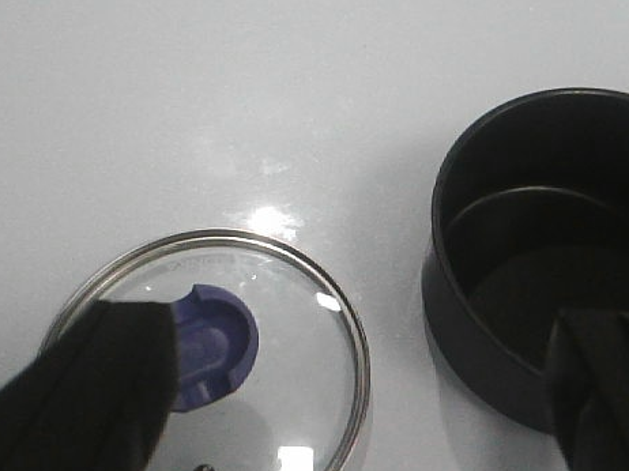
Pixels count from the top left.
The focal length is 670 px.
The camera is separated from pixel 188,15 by 49 cm.
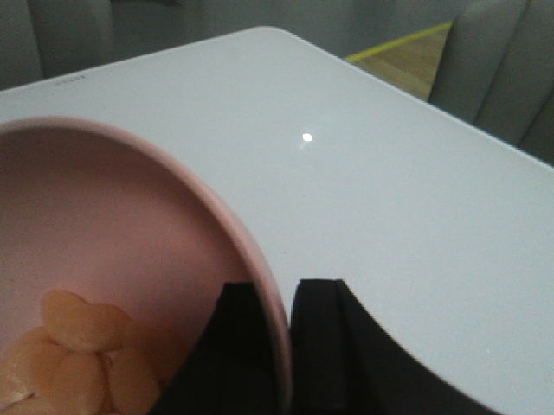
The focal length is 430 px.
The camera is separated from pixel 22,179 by 13 cm.
